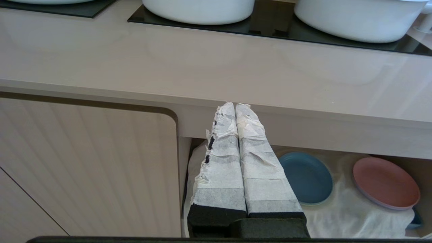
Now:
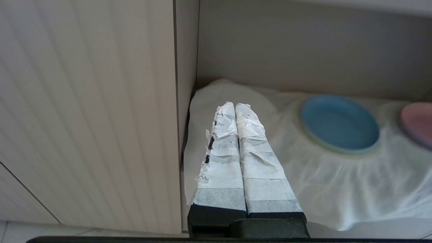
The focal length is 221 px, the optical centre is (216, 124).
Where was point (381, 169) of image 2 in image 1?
[332, 217]
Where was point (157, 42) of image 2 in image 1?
[166, 167]
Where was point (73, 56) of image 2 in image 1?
[110, 172]
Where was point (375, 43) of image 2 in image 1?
hidden
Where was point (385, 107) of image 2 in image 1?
[344, 159]
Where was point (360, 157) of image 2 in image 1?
[316, 209]
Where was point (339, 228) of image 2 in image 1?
out of view
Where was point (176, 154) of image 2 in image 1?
[178, 216]
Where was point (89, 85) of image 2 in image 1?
[119, 184]
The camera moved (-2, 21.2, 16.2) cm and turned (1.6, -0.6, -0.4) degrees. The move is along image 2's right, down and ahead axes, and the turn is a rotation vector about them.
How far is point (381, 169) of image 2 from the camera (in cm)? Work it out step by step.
Match in image 1: (332, 217)
Lens distortion: small
Corrected for the turn = (332, 217) rotated by (-1.6, 0.6, 0.4) degrees = (336, 226)
Shift in y = 226 - 169 = 57 px
Pixels from centre = 226 - 124 = 102 px
Depth = (focal length × move down - pixels from centre × move ahead) / shift = (221 × 21.2 - 102 × 16.2) / 57 = (4685.2 - 1652.4) / 57 = 3032.8 / 57 = 53.2 cm
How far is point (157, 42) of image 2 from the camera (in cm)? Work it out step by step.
Match in image 1: (166, 167)
Lens distortion: small
Corrected for the turn = (166, 167) rotated by (-1.6, 0.6, 0.4) degrees = (168, 173)
Shift in y = 173 - 42 = 131 px
Pixels from centre = 173 - 124 = 49 px
Depth = (focal length × move down - pixels from centre × move ahead) / shift = (221 × 21.2 - 49 × 16.2) / 131 = (4685.2 - 793.8) / 131 = 3891.4 / 131 = 29.7 cm
